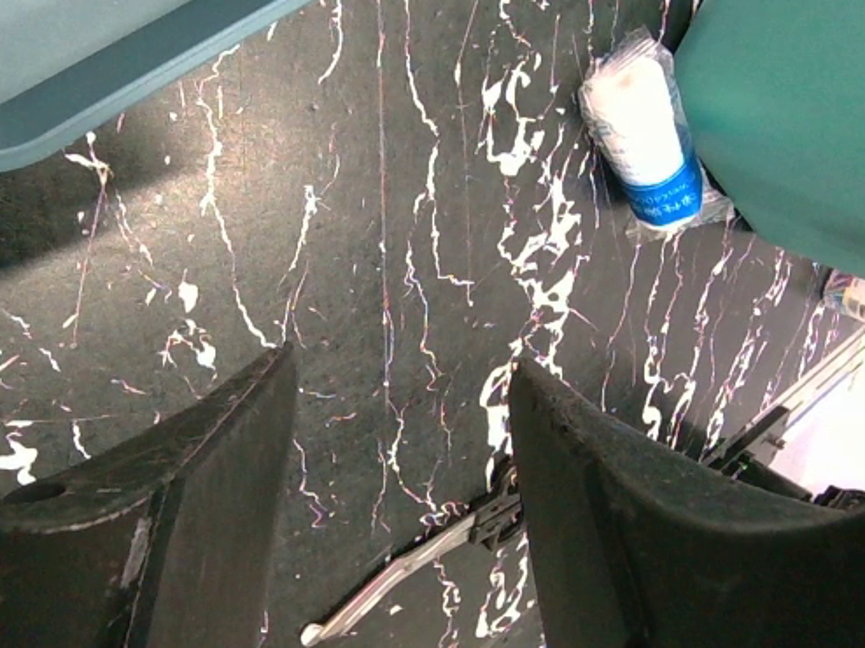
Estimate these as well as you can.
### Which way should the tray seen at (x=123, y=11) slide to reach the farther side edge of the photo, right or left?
right

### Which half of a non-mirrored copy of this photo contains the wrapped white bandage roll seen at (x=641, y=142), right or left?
right

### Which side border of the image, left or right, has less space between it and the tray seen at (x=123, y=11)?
left

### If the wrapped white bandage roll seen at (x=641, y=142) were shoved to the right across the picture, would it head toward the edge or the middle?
the edge

